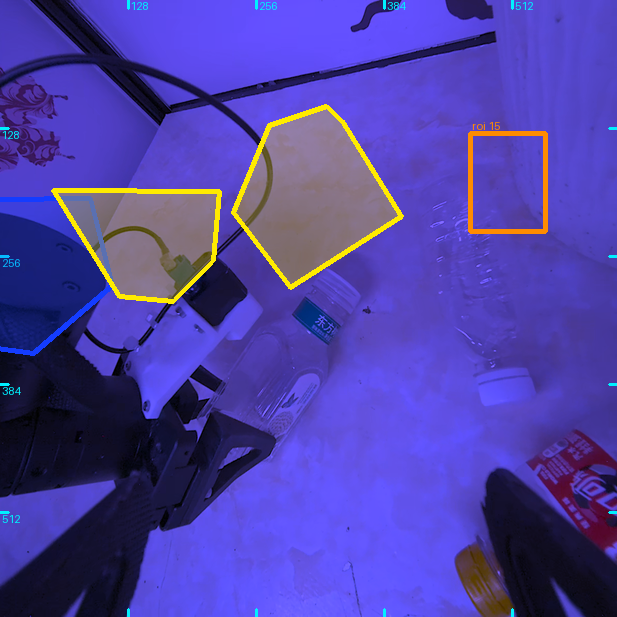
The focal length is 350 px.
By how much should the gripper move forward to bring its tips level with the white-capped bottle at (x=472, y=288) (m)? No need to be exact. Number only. 0.18
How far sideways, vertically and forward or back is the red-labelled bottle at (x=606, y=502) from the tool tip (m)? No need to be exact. right 0.13, then down 0.06, then forward 0.03
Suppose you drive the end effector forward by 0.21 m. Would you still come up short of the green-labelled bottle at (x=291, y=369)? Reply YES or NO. NO
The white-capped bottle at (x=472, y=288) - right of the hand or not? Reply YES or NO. YES
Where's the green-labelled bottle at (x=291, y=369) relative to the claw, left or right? left
